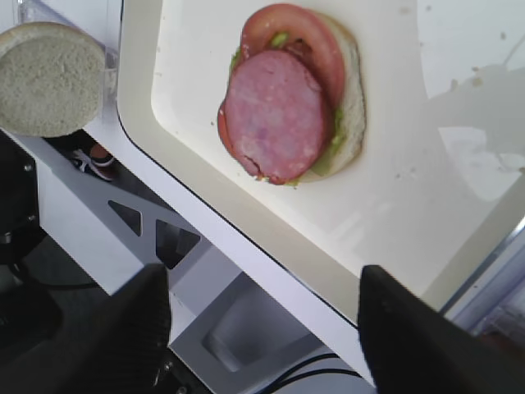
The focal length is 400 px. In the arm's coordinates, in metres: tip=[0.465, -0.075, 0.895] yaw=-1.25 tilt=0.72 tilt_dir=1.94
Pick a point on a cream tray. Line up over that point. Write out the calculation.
Cream tray: at (394, 198)
Going straight down, the gripper lands at: (415, 183)
Offset right in the image ~ -0.010 m
Offset up in the image ~ -0.011 m
Image right, in the arm's axes = (cos(yaw), sin(yaw)) = (cos(-1.25), sin(-1.25)) = (0.315, -0.949)
Image up, in the arm's axes = (-sin(yaw), cos(yaw)) = (0.949, 0.315)
Move = offset right * image right + offset up * image up = -0.010 * (0.315, -0.949) + (-0.011) * (0.949, 0.315) = (-0.014, 0.006) m
Target = tip + move = (0.465, -0.075) + (-0.014, 0.006) = (0.451, -0.069) m
Distance to move = sqrt((-0.014)**2 + 0.006**2) = 0.015 m
Lined up to begin with (within 0.02 m)? 0.015 < 0.02, so yes
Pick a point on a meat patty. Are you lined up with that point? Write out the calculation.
Meat patty: at (276, 112)
Going straight down, the gripper lands at: (415, 183)
Offset right in the image ~ -0.057 m
Offset up in the image ~ 0.033 m
Image right, in the arm's axes = (cos(yaw), sin(yaw)) = (cos(-1.25), sin(-1.25)) = (0.315, -0.949)
Image up, in the arm's axes = (-sin(yaw), cos(yaw)) = (0.949, 0.315)
Move = offset right * image right + offset up * image up = -0.057 * (0.315, -0.949) + 0.033 * (0.949, 0.315) = (0.013, 0.064) m
Target = tip + move = (0.465, -0.075) + (0.013, 0.064) = (0.478, -0.011) m
Distance to move = sqrt(0.013**2 + 0.064**2) = 0.065 m
Lined up (within 0.02 m)? 0.065 >= 0.02, so no
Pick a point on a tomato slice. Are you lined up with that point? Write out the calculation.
Tomato slice: at (286, 25)
Going straight down, the gripper lands at: (415, 183)
Offset right in the image ~ -0.061 m
Offset up in the image ~ 0.072 m
Image right, in the arm's axes = (cos(yaw), sin(yaw)) = (cos(-1.25), sin(-1.25)) = (0.315, -0.949)
Image up, in the arm's axes = (-sin(yaw), cos(yaw)) = (0.949, 0.315)
Move = offset right * image right + offset up * image up = -0.061 * (0.315, -0.949) + 0.072 * (0.949, 0.315) = (0.049, 0.081) m
Target = tip + move = (0.465, -0.075) + (0.049, 0.081) = (0.514, 0.006) m
Distance to move = sqrt(0.049**2 + 0.081**2) = 0.095 m
Lined up (within 0.02 m)? 0.095 >= 0.02, so no
